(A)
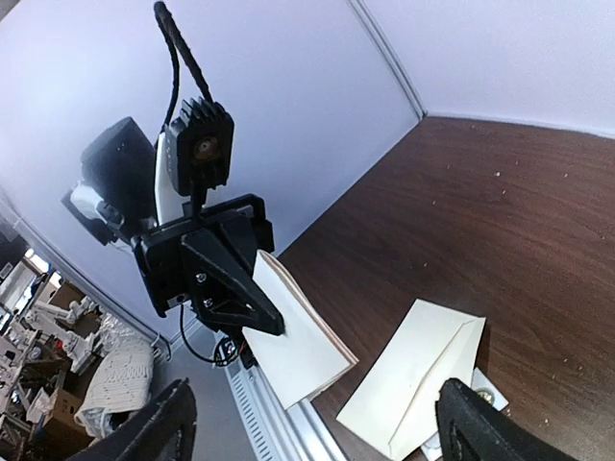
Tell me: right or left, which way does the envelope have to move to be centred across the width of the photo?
left
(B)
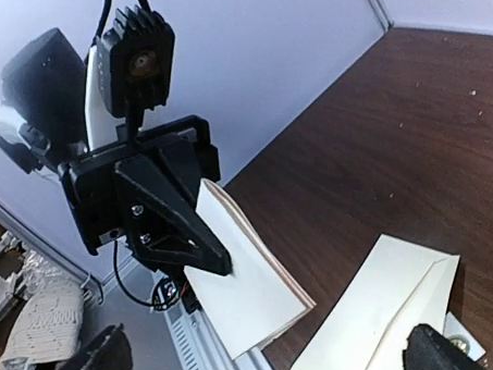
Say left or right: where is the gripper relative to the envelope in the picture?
left
